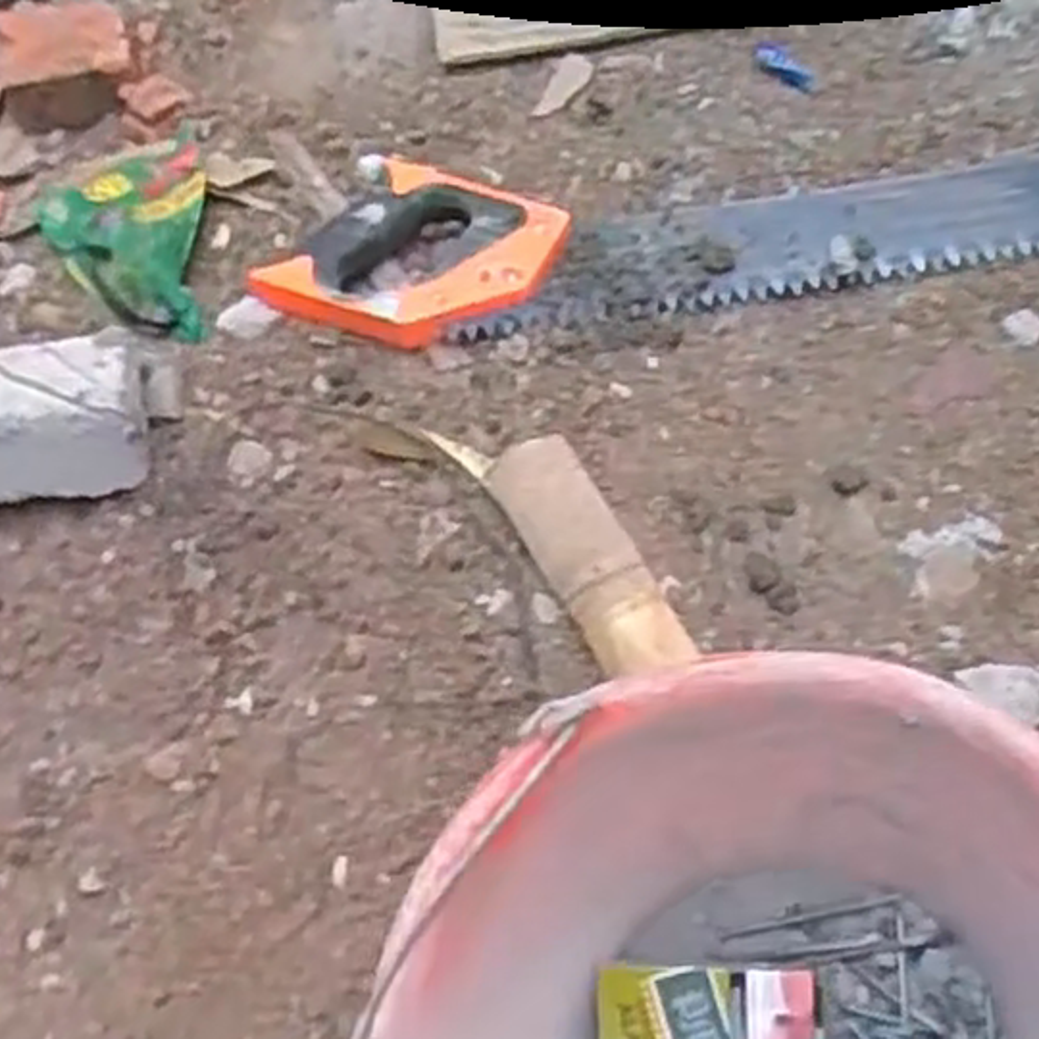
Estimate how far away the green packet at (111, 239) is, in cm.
75.3
